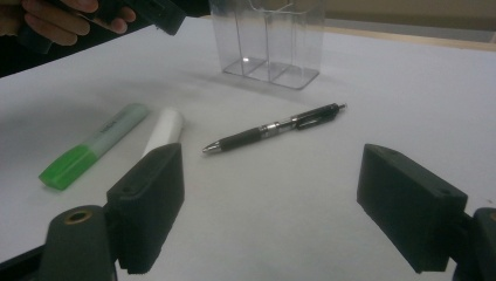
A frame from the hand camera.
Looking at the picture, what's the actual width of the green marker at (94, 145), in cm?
2.1 cm
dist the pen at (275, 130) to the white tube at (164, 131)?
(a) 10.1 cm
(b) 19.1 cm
a
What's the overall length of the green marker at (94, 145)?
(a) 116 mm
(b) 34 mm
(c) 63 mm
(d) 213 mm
a
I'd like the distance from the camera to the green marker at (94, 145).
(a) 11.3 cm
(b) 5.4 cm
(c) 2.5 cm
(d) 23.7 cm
d
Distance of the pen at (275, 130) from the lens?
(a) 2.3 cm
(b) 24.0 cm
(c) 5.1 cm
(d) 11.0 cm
b
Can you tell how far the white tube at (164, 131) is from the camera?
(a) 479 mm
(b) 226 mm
b
